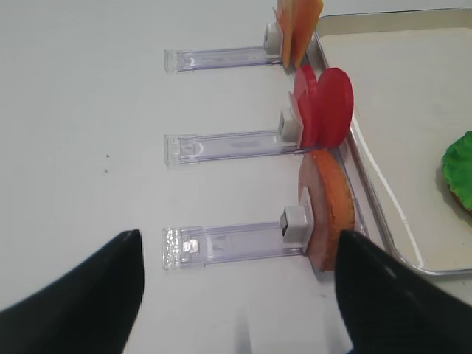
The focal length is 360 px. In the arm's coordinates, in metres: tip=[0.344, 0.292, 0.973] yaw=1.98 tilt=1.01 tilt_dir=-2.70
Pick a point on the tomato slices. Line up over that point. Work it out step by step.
Tomato slices: at (324, 108)
Going straight down, the gripper lands at: (249, 350)
Offset right in the picture ~ 0.080 m
Offset up in the picture ~ 0.199 m
Picture right, in the arm's axes = (cos(yaw), sin(yaw)) = (cos(1.98), sin(1.98)) = (-0.398, 0.917)
Picture up, in the arm's axes = (-sin(yaw), cos(yaw)) = (-0.917, -0.398)
Move = offset right * picture right + offset up * picture up = 0.080 * (-0.398, 0.917) + 0.199 * (-0.917, -0.398) = (-0.214, -0.006) m
Target = tip + move = (0.344, 0.292) + (-0.214, -0.006) = (0.130, 0.286) m
Distance to move = sqrt((-0.214)**2 + (-0.006)**2) = 0.214 m
Lined up before the move (within 0.02 m)? 0.214 >= 0.02, so no
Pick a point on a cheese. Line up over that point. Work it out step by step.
Cheese: at (299, 26)
Going straight down, the gripper lands at: (249, 350)
Offset right in the picture ~ 0.068 m
Offset up in the picture ~ 0.328 m
Picture right, in the arm's axes = (cos(yaw), sin(yaw)) = (cos(1.98), sin(1.98)) = (-0.398, 0.917)
Picture up, in the arm's axes = (-sin(yaw), cos(yaw)) = (-0.917, -0.398)
Move = offset right * picture right + offset up * picture up = 0.068 * (-0.398, 0.917) + 0.328 * (-0.917, -0.398) = (-0.328, -0.068) m
Target = tip + move = (0.344, 0.292) + (-0.328, -0.068) = (0.016, 0.224) m
Distance to move = sqrt((-0.328)**2 + (-0.068)**2) = 0.335 m
Lined up before the move (within 0.02 m)? 0.335 >= 0.02, so no
